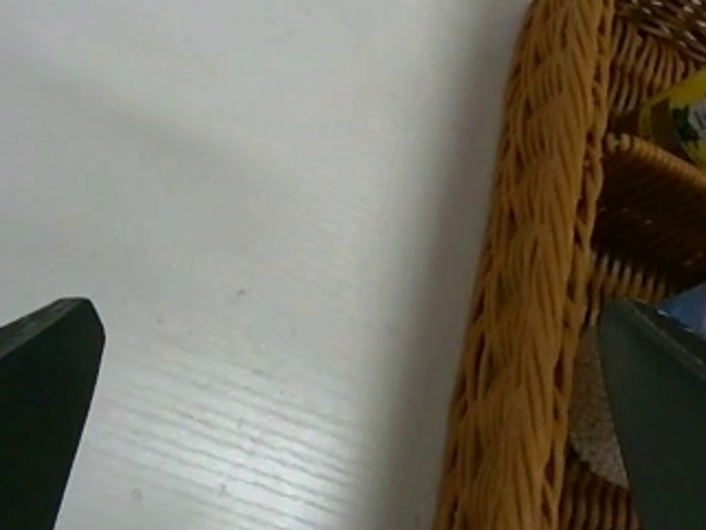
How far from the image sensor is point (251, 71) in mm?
305

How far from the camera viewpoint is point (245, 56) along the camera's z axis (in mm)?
306

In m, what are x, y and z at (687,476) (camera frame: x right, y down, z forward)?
(0.042, 0.027, 0.108)

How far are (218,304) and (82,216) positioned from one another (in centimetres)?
5.0

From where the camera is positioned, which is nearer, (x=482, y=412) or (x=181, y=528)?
(x=181, y=528)

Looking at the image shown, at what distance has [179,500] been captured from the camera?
252 millimetres

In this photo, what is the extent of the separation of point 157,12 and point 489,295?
0.152 metres

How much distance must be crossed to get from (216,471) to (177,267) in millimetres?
64

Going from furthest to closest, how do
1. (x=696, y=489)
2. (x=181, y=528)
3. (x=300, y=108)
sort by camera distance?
(x=300, y=108) > (x=181, y=528) > (x=696, y=489)

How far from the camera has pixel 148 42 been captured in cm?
29.2

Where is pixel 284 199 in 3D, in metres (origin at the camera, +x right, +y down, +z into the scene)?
(-0.023, -0.023, 0.295)

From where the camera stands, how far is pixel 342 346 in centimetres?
28.6

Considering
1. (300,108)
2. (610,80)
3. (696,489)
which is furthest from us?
(610,80)

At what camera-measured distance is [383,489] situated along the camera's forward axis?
0.278 m

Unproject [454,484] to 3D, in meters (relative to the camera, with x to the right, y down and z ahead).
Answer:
(0.032, 0.069, 0.274)

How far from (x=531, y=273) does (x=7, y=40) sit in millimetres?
182

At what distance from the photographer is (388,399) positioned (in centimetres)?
28.8

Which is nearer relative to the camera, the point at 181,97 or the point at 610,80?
the point at 181,97

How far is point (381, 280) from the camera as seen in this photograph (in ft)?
0.986

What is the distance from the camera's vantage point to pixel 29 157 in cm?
26.3

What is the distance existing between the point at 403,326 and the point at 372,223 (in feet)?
0.126

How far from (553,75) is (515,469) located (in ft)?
0.479

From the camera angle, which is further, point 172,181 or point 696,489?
point 172,181
